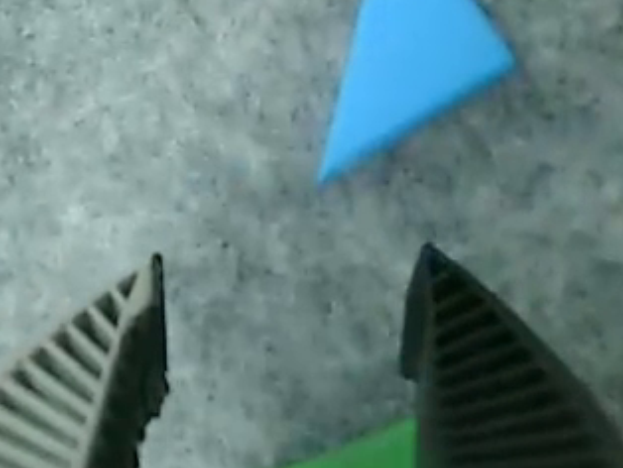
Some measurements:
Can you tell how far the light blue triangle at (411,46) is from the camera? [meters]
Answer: Its depth is about 0.137 meters.
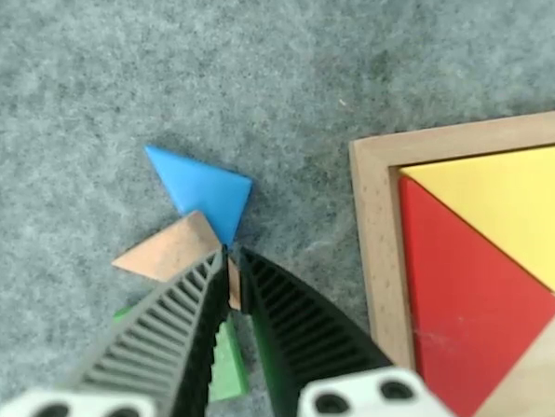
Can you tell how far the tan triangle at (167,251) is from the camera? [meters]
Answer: Its depth is about 0.125 meters.
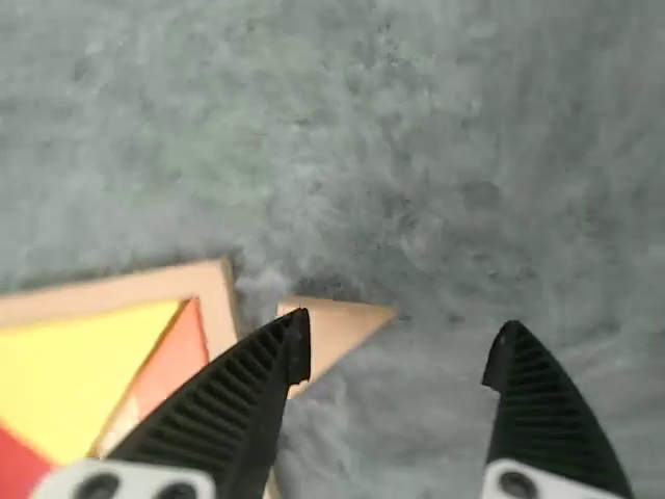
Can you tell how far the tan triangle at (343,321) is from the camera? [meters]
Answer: Its depth is about 0.147 meters.
